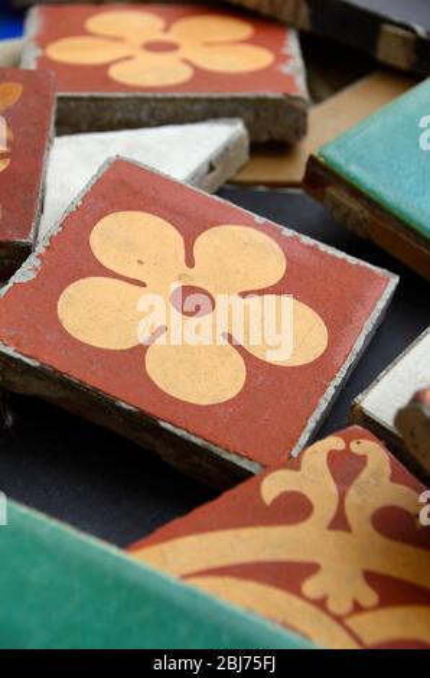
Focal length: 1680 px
The camera is separated from the broken tile fragment at (149, 149) by 71 cm.
Straight-line distance, the broken tile fragment at (149, 149) to the surface at (367, 470): 21 cm.
The camera is separated from the surface at (59, 263) by 61 cm.
The distance between the camera and the surface at (31, 557) comes out to 51 cm.
The surface at (367, 470) is at a depth of 56 cm.
The image puts the surface at (290, 424) at a depth of 58 cm.
As the crow flies, the surface at (31, 557) to the surface at (59, 263) is 14 cm.
